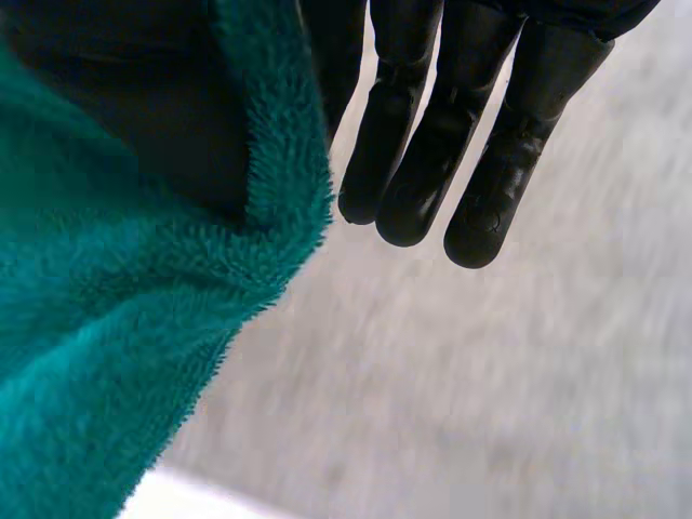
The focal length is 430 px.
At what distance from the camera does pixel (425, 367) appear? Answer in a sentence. Pixel (425, 367) is at a depth of 52.8 centimeters.
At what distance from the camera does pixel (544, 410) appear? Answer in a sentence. Pixel (544, 410) is at a depth of 49.6 centimeters.
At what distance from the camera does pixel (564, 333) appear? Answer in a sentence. Pixel (564, 333) is at a depth of 49.6 centimeters.
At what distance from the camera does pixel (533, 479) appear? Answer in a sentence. Pixel (533, 479) is at a depth of 49.3 centimeters.
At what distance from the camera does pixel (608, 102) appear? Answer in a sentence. Pixel (608, 102) is at a depth of 50.0 centimeters.
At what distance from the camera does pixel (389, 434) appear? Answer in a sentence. Pixel (389, 434) is at a depth of 53.2 centimeters.
